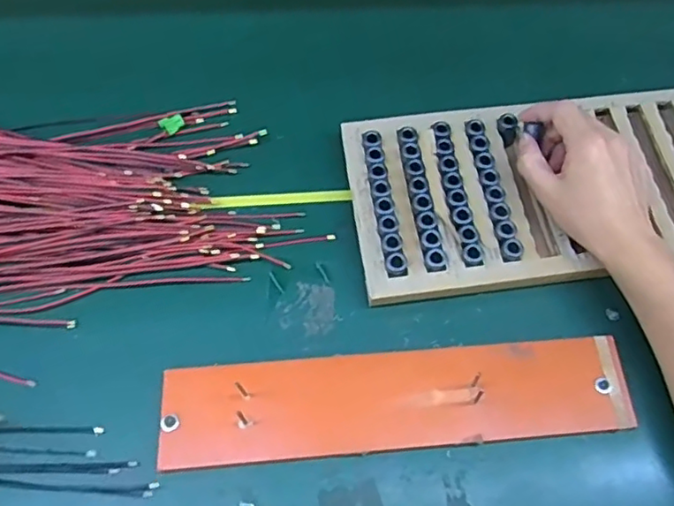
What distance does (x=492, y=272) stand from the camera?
18.60 inches

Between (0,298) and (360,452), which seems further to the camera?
(0,298)

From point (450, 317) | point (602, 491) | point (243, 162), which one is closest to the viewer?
point (602, 491)

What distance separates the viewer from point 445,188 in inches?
19.71

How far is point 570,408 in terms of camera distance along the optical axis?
440 mm

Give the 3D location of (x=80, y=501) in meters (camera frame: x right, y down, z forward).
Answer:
(-0.173, 0.169, 0.426)

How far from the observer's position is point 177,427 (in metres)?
0.439

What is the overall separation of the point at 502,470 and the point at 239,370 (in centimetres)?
20.4

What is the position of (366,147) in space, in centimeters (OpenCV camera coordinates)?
(2.6, -9.1, 51.9)

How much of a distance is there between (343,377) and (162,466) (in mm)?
138

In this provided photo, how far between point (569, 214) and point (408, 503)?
0.247m

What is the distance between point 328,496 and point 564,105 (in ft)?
1.144

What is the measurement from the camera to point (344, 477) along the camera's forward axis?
428mm

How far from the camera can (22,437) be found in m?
0.447

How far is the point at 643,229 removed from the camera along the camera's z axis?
0.439 meters

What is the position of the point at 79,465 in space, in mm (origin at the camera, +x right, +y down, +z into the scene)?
(-178, 149, 437)

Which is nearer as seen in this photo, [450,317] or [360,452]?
[360,452]

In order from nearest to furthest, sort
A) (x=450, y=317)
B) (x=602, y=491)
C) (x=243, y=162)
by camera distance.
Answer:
1. (x=602, y=491)
2. (x=450, y=317)
3. (x=243, y=162)

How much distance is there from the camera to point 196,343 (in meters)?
0.476

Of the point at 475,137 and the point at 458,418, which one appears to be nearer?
the point at 458,418

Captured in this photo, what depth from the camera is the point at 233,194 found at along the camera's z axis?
536 millimetres

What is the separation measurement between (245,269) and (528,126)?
26.6cm

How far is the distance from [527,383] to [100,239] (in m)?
0.360
